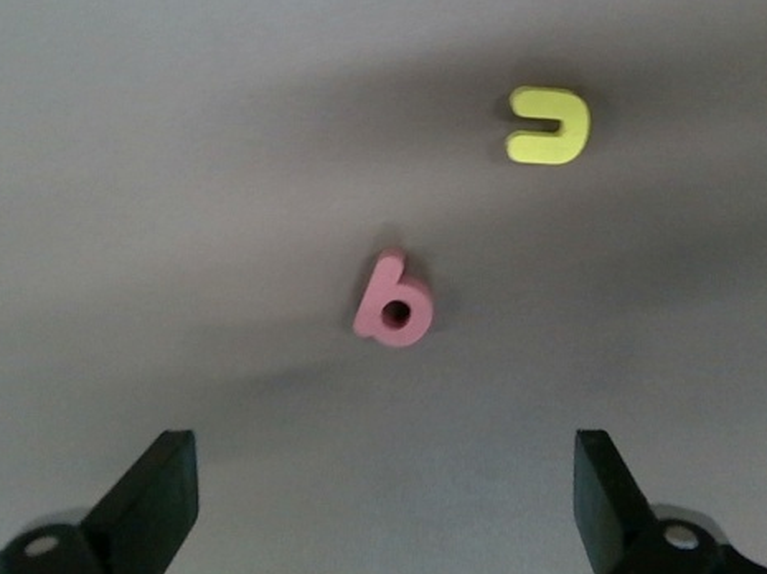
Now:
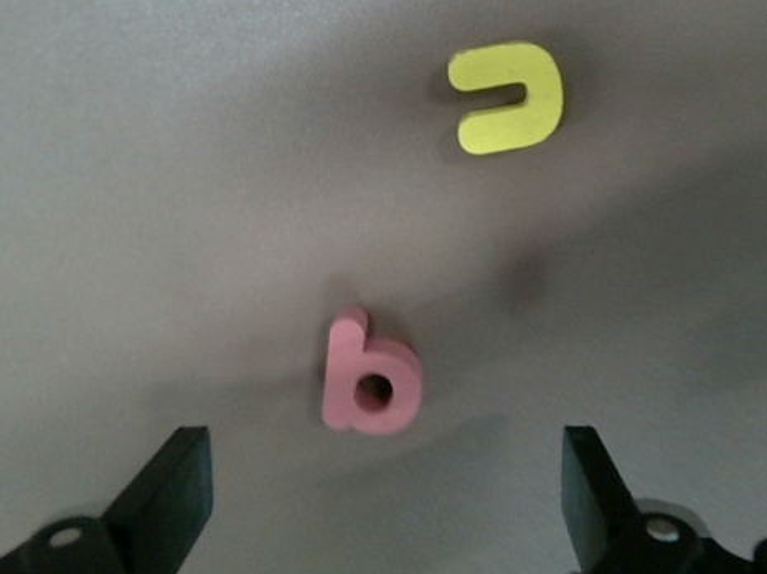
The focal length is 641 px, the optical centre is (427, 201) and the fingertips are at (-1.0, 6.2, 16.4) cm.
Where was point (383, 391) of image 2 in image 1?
[401, 314]
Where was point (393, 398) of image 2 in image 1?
[409, 321]
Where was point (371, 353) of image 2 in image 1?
[403, 286]
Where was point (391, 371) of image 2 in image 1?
[414, 302]
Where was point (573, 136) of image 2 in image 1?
[588, 163]
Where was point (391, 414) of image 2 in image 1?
[405, 333]
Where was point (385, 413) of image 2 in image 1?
[400, 330]
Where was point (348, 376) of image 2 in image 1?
[381, 299]
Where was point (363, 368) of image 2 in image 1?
[394, 295]
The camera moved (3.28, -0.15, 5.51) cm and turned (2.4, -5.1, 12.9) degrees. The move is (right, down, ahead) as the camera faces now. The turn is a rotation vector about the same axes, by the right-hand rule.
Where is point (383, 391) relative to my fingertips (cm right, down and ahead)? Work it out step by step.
Match in image 1: (401, 314)
Lens distortion: small
Without the rotation = (401, 314) rotated by (-2.4, 5.1, -12.9) degrees = (487, 339)
Parallax in x = 487 - 383 = 104 px
Pixels from centre = 487 - 427 = 60 px
Depth = (focal length · move right - pixels from centre · move ahead) / parallax = (641 · 3.28 - 60 · 5.51) / 104 = (2102.48 - 330.6) / 104 = 1771.88 / 104 = 17.0 cm
Right of the camera = (x - centre x) · depth / focal length = (383 - 427) · 17.0 / 641 = -1.2 cm
Down from the camera = (y - centre y) · depth / focal length = (391 - 201) · 17.0 / 641 = 5.0 cm
From the fingertips = (right, down, depth) - fingertips = (-1.2, 5.0, 17.0) - (-1.0, 6.2, 16.4) = (-0.2, -1.2, 0.6) cm
Between the fingers? maybe
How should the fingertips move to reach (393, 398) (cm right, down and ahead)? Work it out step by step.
Match in image 1: (409, 321)
Lens distortion: small
Without the rotation = (409, 321) rotated by (-2.4, 5.1, -12.9) degrees = (496, 344)
Parallax in x = 496 - 393 = 103 px
Pixels from centre = 496 - 427 = 69 px
Depth = (focal length · move right - pixels from centre · move ahead) / parallax = (641 · 3.28 - 69 · 5.51) / 103 = (2102.48 - 380.19) / 103 = 1722.29 / 103 = 16.7 cm
Right of the camera = (x - centre x) · depth / focal length = (393 - 427) · 16.7 / 641 = -0.9 cm
Down from the camera = (y - centre y) · depth / focal length = (398 - 201) · 16.7 / 641 = 5.1 cm
From the fingertips = (right, down, depth) - fingertips = (-0.9, 5.1, 16.7) - (-1.0, 6.2, 16.4) = (0.1, -1.1, 0.3) cm
Between the fingers? maybe
